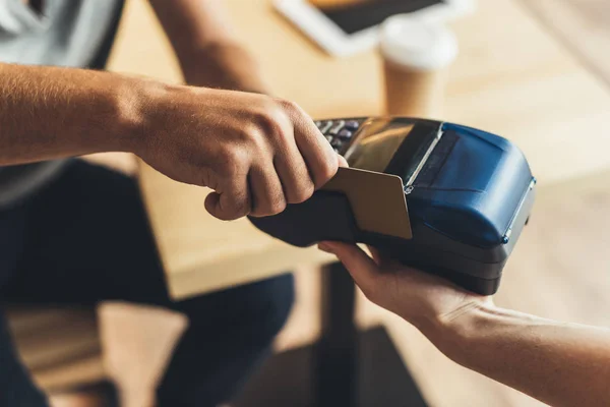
Question: Tell me how far into the scene the white cup lid sits, measured from the camera.
A: 108.1 centimeters
B: 171.3 centimeters
Answer: A

Question: Need to know how long the white cup lid is before moving on.
A: 12.5 centimeters
B: 8.1 centimeters
Answer: B

